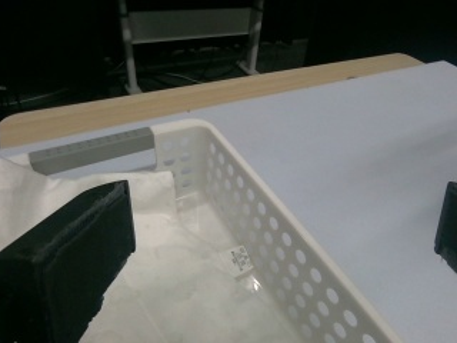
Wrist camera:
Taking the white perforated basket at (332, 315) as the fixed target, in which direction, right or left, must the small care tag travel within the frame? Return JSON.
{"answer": "right"}
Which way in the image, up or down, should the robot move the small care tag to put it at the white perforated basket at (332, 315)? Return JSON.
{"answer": "down"}
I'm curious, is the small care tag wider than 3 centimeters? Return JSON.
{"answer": false}
